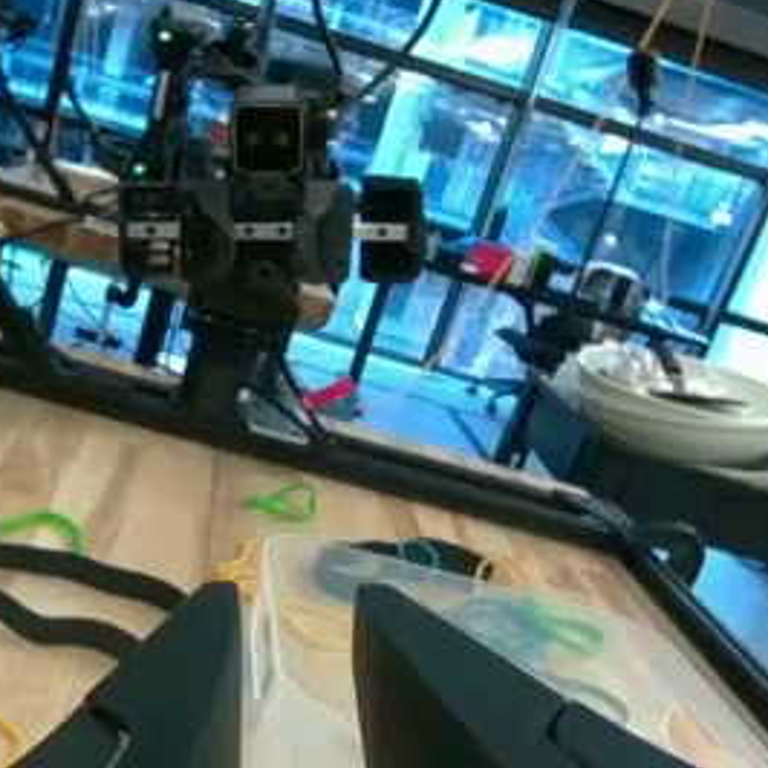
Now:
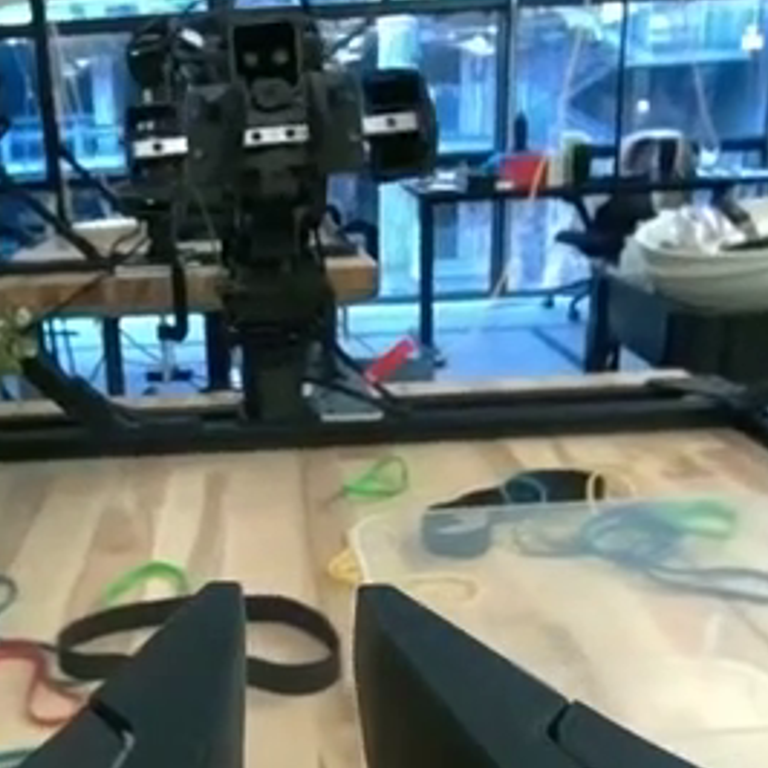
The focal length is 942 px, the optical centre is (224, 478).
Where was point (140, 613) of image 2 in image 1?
[26, 557]
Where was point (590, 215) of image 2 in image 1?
[535, 322]
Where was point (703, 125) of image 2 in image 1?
[658, 276]
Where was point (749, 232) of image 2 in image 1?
[677, 385]
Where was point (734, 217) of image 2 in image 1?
[668, 368]
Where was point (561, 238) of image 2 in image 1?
[501, 334]
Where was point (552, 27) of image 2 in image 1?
[555, 139]
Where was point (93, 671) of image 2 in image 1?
out of view
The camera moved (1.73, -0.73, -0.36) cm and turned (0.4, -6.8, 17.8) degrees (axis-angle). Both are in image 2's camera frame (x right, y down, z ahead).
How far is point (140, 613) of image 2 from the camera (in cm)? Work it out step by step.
Match in image 1: (26, 557)
Lens distortion: small
Corrected for the turn = (26, 557) rotated by (-0.4, 6.8, -17.8) degrees = (172, 601)
Parallax in x = 172 - 140 = 32 px
Pixels from centre = 172 - 224 = -52 px
Depth = (focal length × move right - pixels from centre × move ahead) / parallax = (942 × 1.73 - (-52) × (-0.36)) / 32 = (1629.66 - 18.72) / 32 = 1610.94 / 32 = 50.3 cm
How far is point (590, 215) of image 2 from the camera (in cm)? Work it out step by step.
Match in image 1: (535, 322)
Lens distortion: small
Corrected for the turn = (535, 322) rotated by (-0.4, 6.8, -17.8) degrees = (596, 213)
Parallax in x = 596 - 590 = 6 px, too small to triangulate
Depth by eye ≈ 403.3 cm
